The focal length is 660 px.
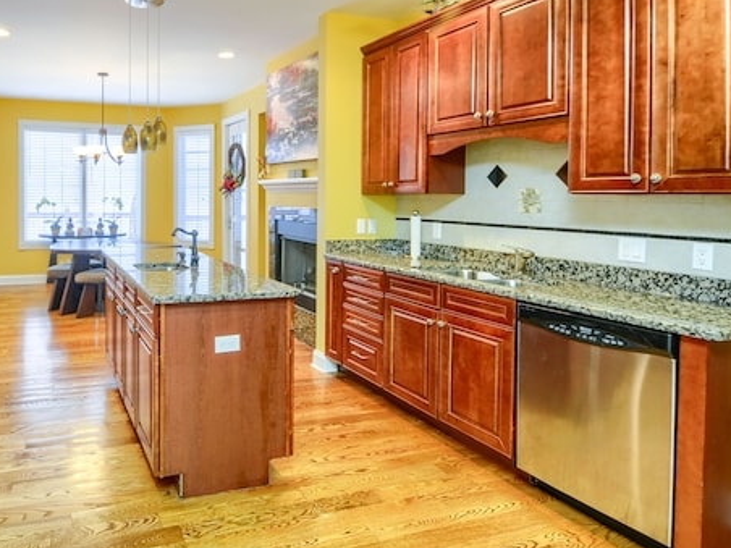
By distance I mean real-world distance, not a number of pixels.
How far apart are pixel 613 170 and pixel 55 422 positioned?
3.21m

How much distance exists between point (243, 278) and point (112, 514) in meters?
1.26

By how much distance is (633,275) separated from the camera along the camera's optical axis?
3149 mm

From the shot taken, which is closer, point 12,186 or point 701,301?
point 701,301

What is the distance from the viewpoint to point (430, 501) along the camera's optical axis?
291 cm

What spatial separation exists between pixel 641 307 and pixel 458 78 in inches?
70.0

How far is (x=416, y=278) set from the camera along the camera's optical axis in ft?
12.2

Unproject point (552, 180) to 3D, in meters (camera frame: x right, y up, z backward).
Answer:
(0.99, 0.51, -3.64)

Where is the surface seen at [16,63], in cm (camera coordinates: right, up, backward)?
(-353, 214, -636)

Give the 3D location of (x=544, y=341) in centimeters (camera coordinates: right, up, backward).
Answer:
(75, -28, -286)

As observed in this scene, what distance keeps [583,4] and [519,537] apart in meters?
2.27

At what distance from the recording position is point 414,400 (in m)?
3.82

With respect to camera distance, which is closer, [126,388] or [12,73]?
[126,388]

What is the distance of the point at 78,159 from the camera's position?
905cm

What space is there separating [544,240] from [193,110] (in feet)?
22.7

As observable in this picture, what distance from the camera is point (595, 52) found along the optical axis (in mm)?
2932

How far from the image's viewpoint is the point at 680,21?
8.48 ft

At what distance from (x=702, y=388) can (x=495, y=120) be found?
1.78 m

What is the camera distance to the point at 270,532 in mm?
2571

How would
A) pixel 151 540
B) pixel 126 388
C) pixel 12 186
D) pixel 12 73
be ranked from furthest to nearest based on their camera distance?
pixel 12 186 → pixel 12 73 → pixel 126 388 → pixel 151 540

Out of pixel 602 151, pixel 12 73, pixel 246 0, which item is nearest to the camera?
pixel 602 151

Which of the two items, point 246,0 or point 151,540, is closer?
point 151,540

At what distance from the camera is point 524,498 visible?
117 inches
